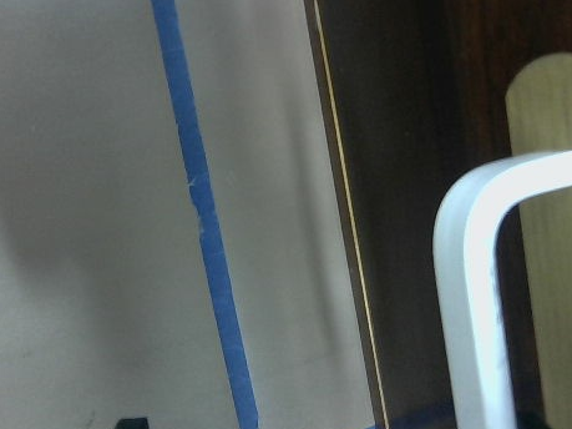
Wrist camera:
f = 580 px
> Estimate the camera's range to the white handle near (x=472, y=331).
It's roughly 132 millimetres from the lens.
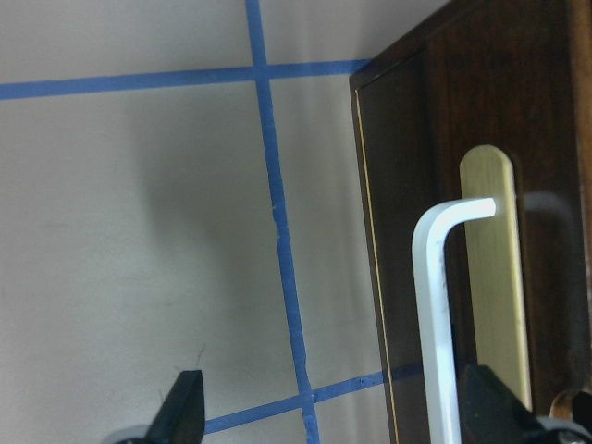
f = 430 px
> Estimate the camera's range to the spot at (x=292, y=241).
It's roughly 322 millimetres from the lens.
